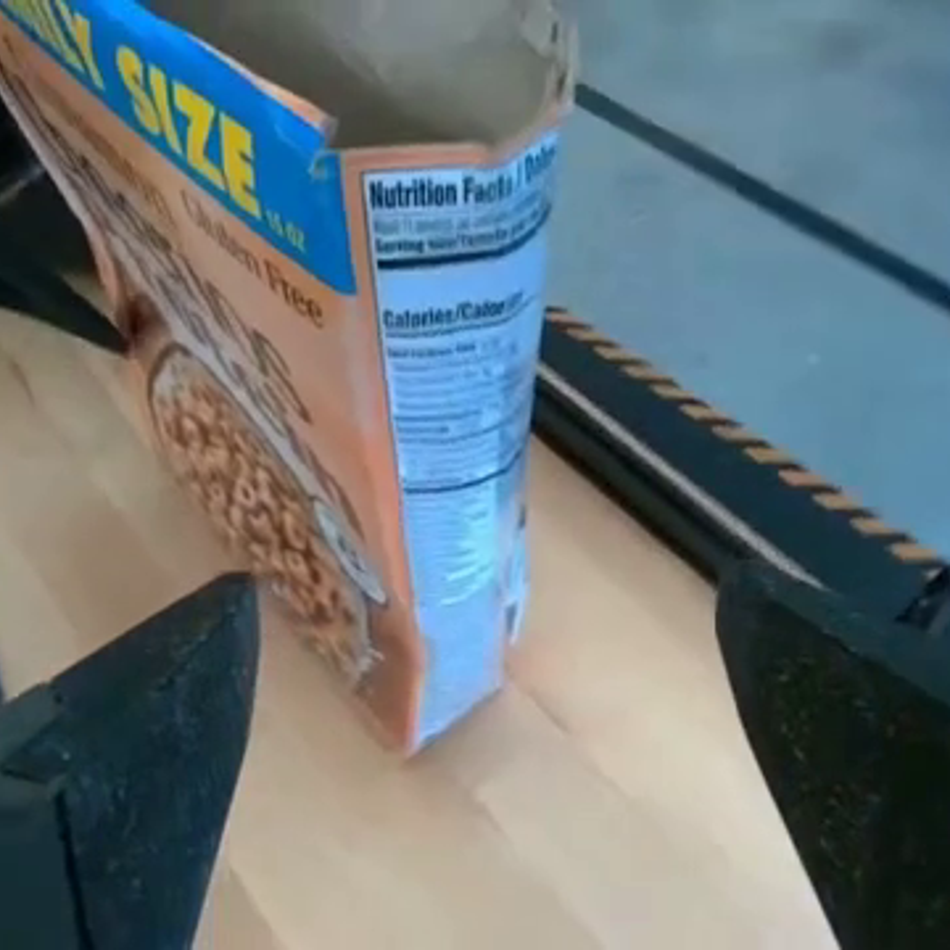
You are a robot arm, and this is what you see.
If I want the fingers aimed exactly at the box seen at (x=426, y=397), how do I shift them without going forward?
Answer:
left: 0.5 cm, up: 1.2 cm
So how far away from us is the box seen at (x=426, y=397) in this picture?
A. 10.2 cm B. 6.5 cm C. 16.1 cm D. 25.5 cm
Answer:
C. 16.1 cm
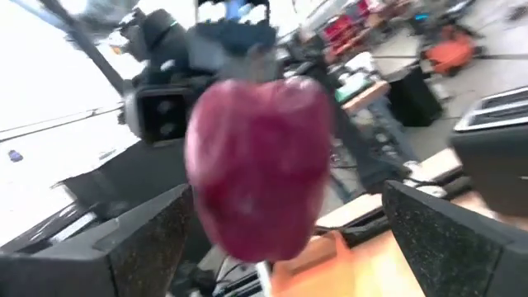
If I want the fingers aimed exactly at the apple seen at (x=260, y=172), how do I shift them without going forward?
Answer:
left: 1.1 cm, up: 1.7 cm
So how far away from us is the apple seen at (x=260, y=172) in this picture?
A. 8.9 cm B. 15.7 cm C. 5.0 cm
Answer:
A. 8.9 cm
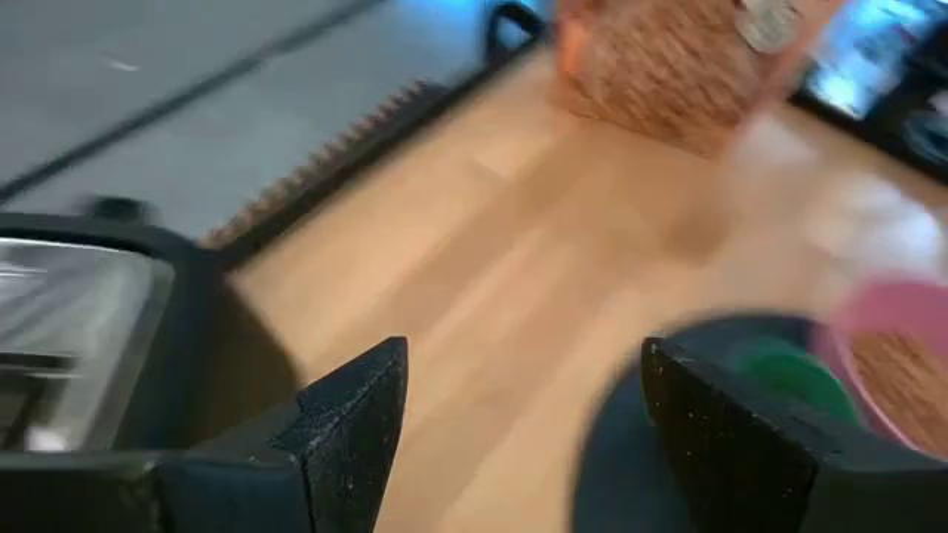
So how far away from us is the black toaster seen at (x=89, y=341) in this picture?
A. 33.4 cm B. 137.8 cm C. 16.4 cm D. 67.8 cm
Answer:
C. 16.4 cm
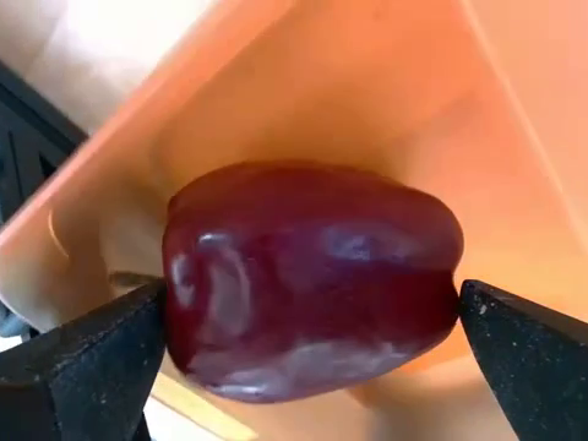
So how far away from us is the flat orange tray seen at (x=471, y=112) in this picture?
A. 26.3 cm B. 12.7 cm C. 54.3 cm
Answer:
B. 12.7 cm
